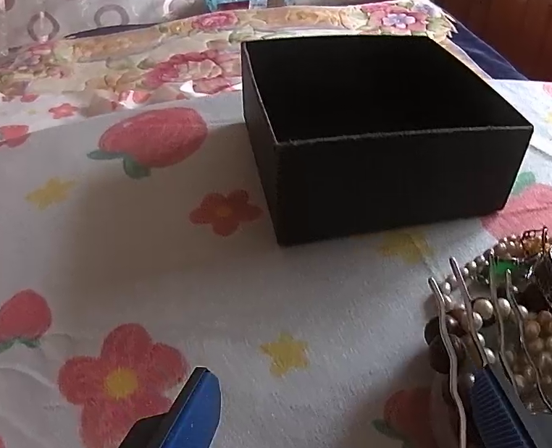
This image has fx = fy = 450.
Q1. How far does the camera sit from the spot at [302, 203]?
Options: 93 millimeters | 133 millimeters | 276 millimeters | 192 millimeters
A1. 192 millimeters

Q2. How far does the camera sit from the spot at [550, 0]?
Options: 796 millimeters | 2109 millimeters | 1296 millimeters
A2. 1296 millimeters

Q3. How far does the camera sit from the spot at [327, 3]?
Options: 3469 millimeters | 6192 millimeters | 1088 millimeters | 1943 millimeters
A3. 1943 millimeters

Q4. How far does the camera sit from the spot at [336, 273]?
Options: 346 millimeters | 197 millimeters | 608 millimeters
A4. 197 millimeters

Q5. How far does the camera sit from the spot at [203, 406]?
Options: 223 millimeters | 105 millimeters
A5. 105 millimeters

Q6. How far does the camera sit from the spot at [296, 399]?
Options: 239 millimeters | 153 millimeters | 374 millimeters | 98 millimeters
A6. 153 millimeters

